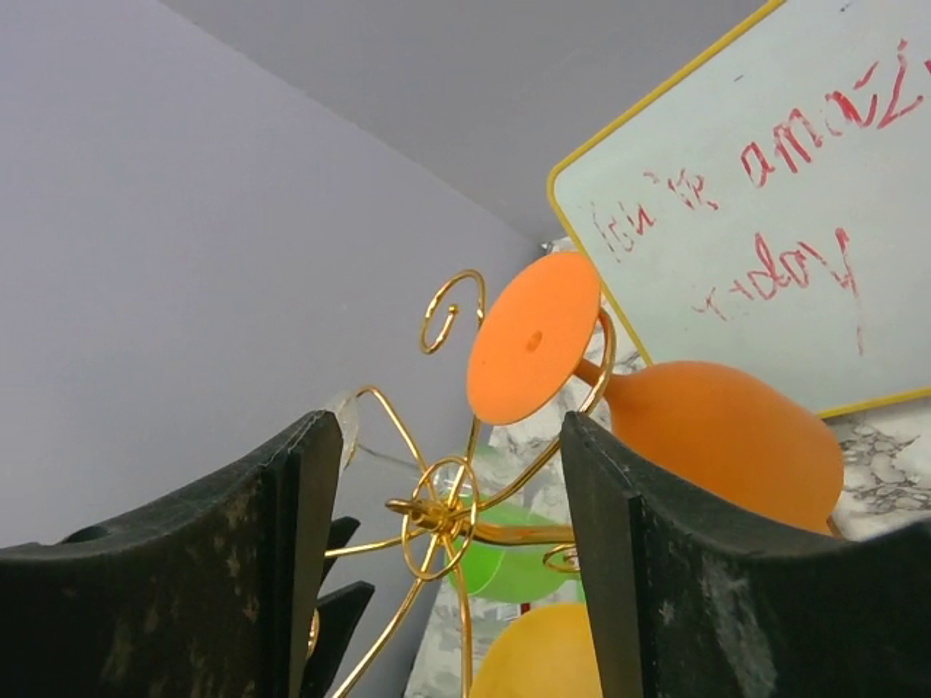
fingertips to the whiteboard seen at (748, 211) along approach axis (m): 0.257
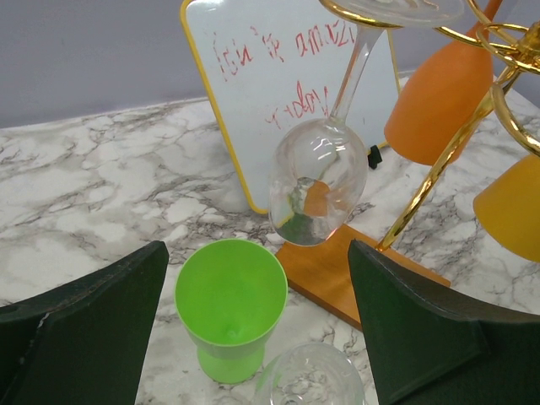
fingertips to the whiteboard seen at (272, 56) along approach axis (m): 0.350
